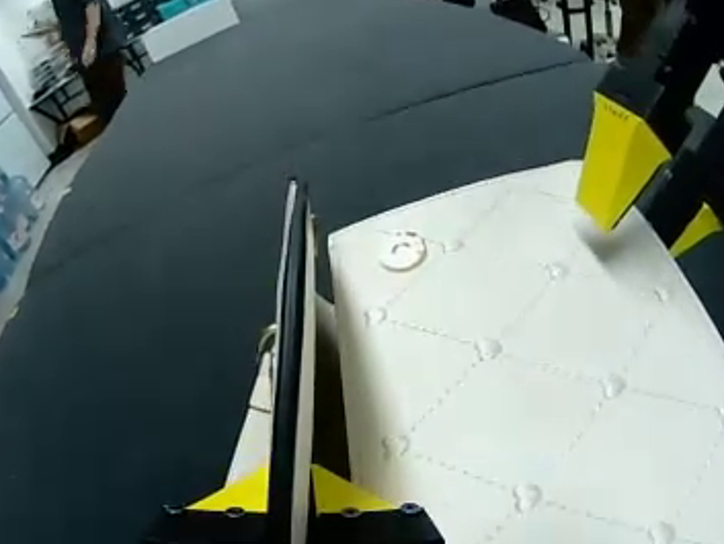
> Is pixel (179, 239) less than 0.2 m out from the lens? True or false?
False.
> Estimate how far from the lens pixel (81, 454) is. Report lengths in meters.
0.205
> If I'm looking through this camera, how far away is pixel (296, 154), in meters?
0.382
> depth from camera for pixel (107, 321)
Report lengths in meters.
0.289
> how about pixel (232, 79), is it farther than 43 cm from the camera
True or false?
True.
